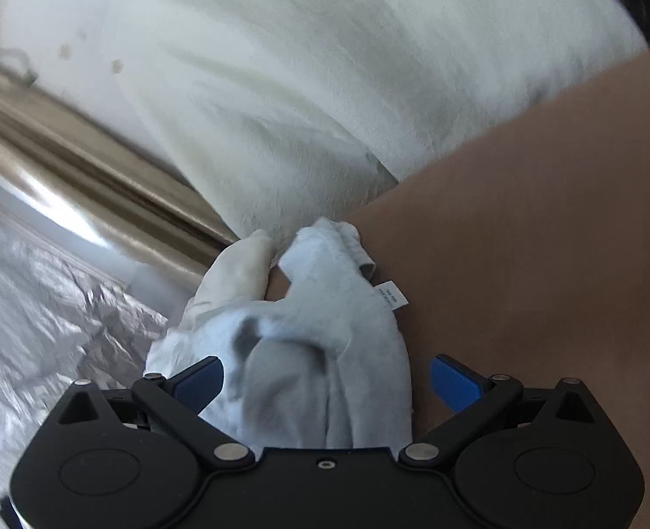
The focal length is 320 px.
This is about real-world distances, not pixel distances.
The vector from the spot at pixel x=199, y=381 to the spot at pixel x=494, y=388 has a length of 0.099 m.
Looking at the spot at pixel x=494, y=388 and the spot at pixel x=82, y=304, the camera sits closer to the spot at pixel x=494, y=388.
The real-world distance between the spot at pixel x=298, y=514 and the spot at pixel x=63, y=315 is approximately 1.030 m.
